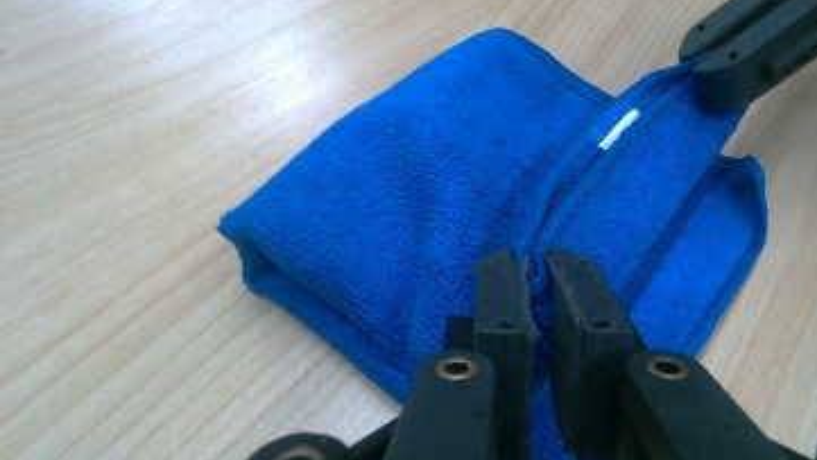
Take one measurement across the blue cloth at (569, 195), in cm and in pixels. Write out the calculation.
Physical size ≈ 18.0 cm
Endpoints: (237, 248), (755, 166)
Size in the image = sqrt((755 - 237)^2 + (248 - 166)^2) = 524 px
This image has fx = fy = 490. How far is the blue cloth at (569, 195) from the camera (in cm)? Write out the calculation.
Distance = focal length * physical size / size in the image = 490 * 18.0 / 524 = 16.8 cm
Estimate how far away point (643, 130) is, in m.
0.16
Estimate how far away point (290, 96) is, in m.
0.21
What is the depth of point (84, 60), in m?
0.22
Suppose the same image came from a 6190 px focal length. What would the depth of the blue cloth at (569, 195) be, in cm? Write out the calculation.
Distance = focal length * physical size / size in the image = 6190 * 18.0 / 524 = 212.6 cm
